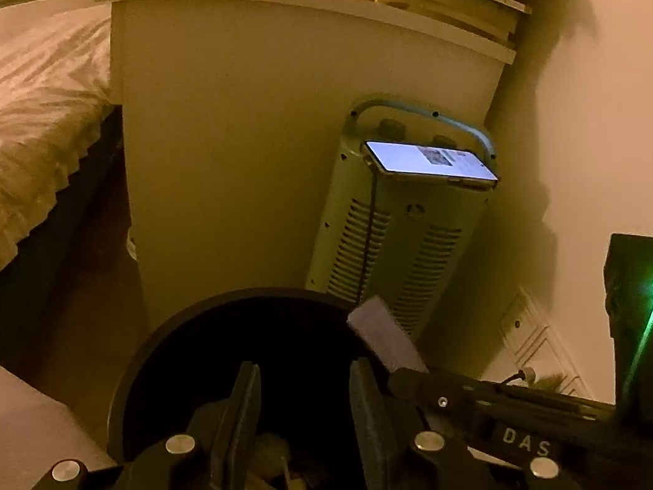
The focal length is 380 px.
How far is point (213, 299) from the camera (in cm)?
33.9
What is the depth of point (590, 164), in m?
0.38
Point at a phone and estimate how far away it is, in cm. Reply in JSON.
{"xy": [395, 156], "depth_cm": 41.1}
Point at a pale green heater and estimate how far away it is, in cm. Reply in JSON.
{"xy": [408, 195], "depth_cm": 42.5}
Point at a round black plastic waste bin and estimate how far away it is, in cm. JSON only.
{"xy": [298, 339], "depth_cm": 38.4}
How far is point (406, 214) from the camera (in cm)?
44.0
